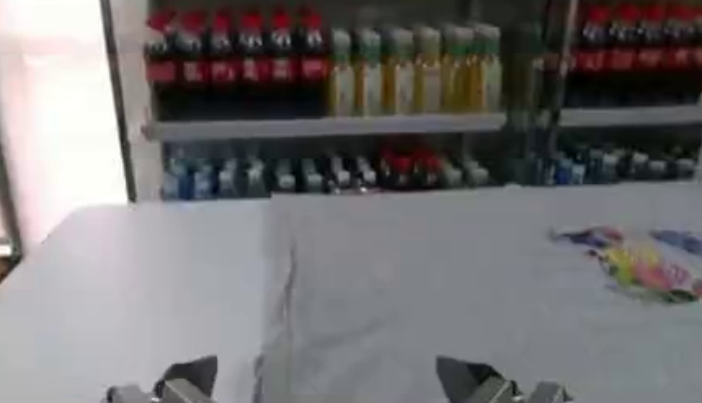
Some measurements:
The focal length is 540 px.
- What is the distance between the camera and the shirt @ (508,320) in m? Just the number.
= 0.38
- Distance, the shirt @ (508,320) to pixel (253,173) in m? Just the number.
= 1.04
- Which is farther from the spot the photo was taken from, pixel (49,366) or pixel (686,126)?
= pixel (686,126)
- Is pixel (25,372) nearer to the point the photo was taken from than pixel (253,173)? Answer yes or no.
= yes
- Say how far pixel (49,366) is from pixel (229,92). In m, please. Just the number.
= 1.05
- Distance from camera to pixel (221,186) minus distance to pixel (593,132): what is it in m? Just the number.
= -0.33
